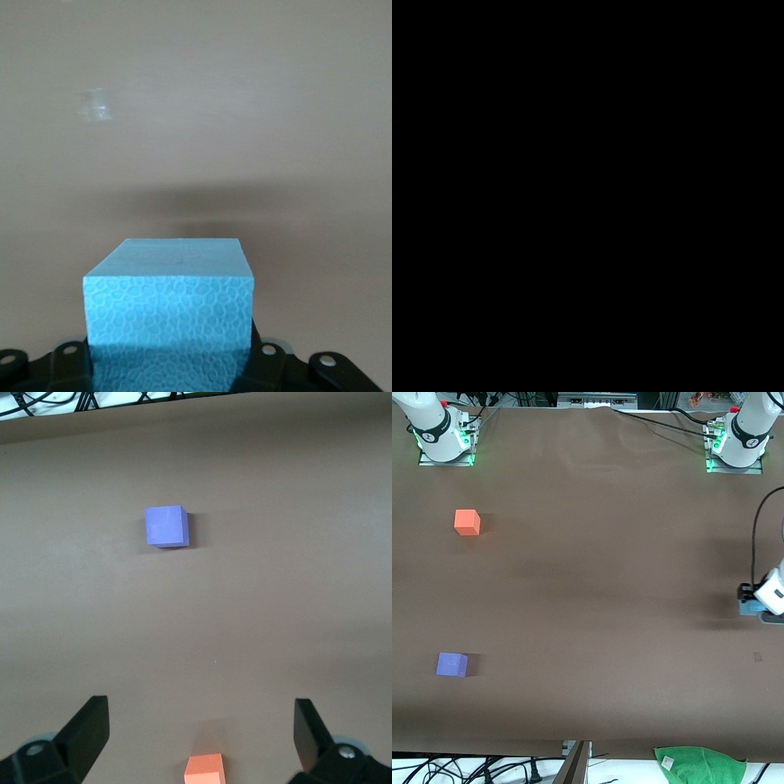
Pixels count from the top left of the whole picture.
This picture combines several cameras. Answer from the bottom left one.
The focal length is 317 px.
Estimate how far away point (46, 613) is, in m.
0.593
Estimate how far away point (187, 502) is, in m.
0.571
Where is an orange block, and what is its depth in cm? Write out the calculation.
Position in the image: (204, 768)
Endpoints: (185, 768), (224, 768)
Size in the image = 224 − 185 = 39 px
Real size ≈ 6.8 cm
Depth = focal length × real size / size in the image = 317 × 6.8 / 39 = 55.3 cm
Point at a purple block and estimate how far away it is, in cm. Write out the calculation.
Position in the image: (166, 527)
Endpoints: (166, 507), (168, 547)
Size in the image = √((168 − 166)² + (547 − 507)²) = 40 px
Real size ≈ 6.6 cm
Depth = focal length × real size / size in the image = 317 × 6.6 / 40 = 52.3 cm
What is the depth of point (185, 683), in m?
0.586
